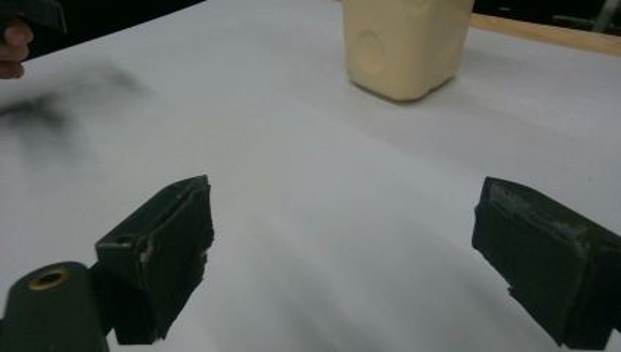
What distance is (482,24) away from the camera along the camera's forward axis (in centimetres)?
40.1

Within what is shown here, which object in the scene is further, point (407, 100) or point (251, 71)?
point (251, 71)

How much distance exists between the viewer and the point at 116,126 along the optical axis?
301mm

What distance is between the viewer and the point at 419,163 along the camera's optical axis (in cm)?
21.7

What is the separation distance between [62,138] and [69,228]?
0.429 ft

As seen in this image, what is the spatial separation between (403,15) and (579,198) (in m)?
0.16

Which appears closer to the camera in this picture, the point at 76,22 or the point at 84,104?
the point at 84,104

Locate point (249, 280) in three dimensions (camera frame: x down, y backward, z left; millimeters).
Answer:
(56, -171, 32)

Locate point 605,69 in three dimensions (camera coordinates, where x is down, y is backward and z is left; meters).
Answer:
(-0.090, -0.270, -0.252)

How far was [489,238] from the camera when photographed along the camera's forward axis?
8.5cm

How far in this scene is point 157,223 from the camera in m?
0.07

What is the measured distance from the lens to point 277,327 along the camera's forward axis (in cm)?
15.2

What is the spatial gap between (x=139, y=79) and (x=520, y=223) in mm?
405

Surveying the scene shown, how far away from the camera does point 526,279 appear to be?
7.4 cm

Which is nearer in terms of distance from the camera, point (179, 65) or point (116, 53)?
point (179, 65)

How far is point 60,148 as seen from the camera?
0.29 metres

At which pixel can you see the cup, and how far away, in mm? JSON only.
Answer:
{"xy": [406, 46], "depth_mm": 229}

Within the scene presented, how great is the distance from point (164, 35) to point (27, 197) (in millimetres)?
314
